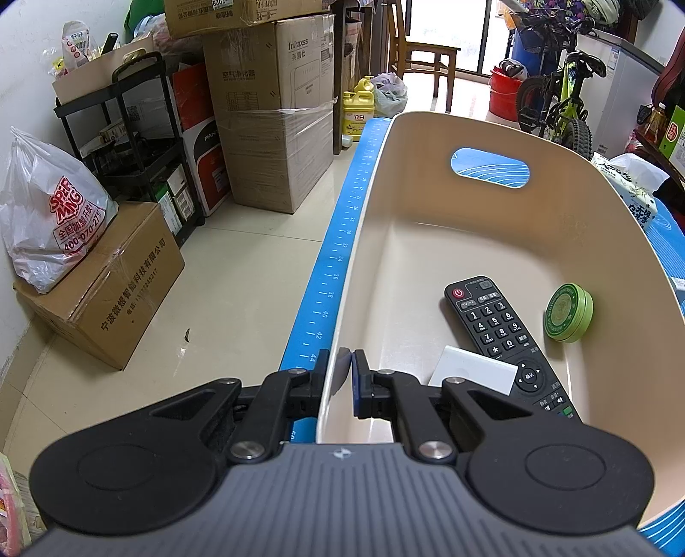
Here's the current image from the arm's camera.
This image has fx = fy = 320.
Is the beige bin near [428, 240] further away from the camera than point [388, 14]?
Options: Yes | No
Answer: No
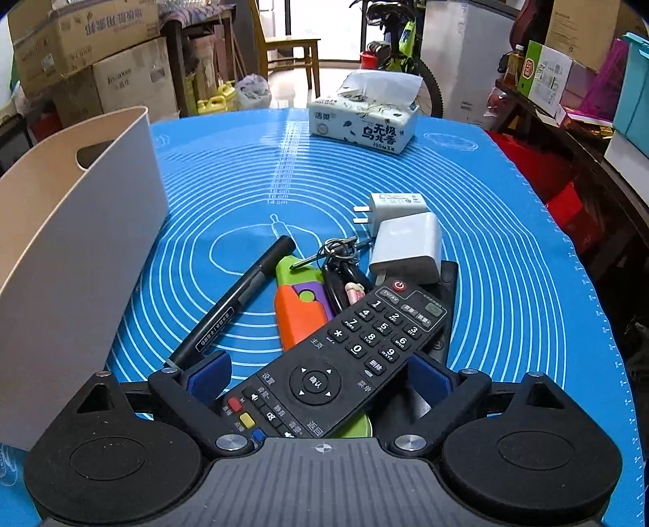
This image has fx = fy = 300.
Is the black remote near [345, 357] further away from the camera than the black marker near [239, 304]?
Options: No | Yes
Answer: No
